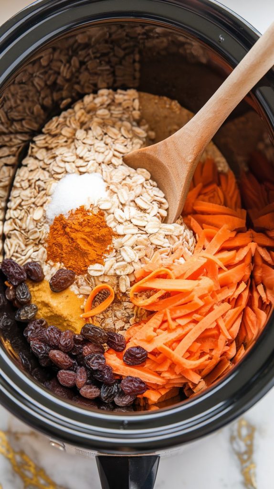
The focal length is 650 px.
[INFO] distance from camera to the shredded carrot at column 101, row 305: 463 millimeters
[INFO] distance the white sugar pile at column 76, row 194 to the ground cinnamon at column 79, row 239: 36 millimeters
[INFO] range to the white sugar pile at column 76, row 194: 477 millimeters
